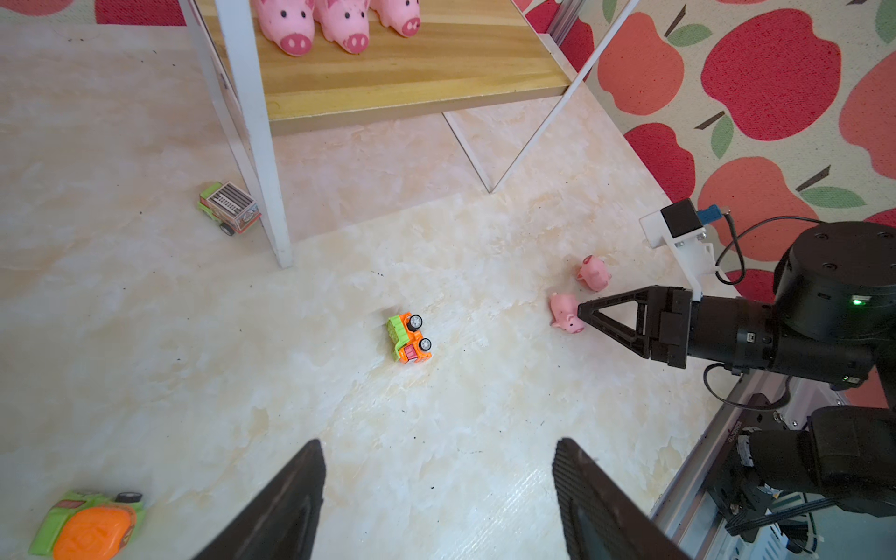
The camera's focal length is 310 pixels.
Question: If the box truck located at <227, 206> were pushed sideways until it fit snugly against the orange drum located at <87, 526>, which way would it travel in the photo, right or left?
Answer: left

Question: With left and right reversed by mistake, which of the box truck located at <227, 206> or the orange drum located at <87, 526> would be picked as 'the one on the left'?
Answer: the box truck

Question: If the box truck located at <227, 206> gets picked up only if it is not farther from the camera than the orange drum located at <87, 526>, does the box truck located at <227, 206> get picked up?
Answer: no

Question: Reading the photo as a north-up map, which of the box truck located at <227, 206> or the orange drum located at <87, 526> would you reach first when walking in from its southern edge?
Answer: the orange drum

